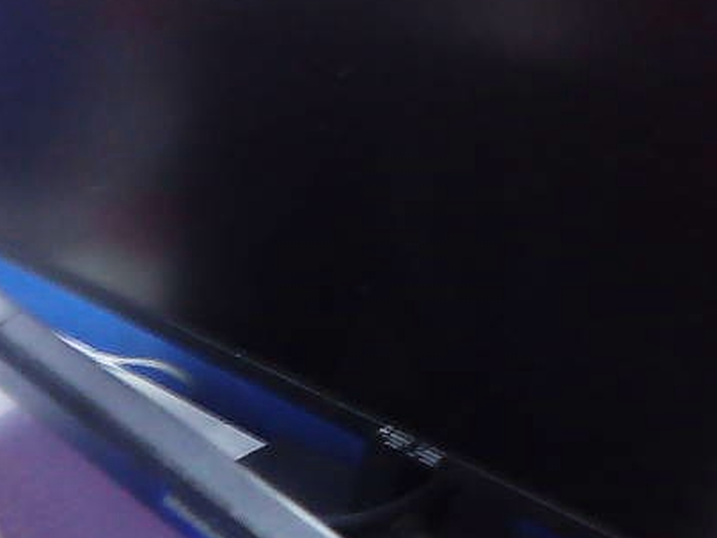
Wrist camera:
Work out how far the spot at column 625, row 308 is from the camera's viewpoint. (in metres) ~0.252 m.
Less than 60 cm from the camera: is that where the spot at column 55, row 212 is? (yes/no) Yes.
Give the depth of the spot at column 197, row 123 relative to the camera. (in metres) ~0.318 m.
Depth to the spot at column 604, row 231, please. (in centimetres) ~24.8 cm.
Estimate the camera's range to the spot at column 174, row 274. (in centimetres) ~35.0 cm.
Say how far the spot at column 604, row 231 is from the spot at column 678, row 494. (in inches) ~3.5 in.
